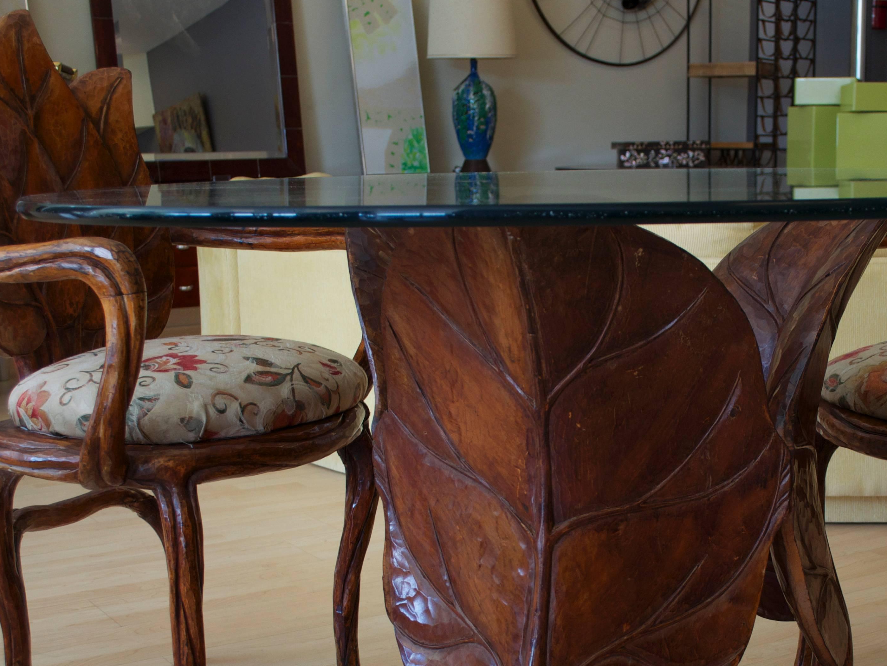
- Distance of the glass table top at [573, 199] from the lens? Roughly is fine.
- Approximately 2.0 metres
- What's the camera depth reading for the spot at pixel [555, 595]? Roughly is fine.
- Approximately 2.2 metres
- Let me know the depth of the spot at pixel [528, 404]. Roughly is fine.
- Approximately 2.2 metres
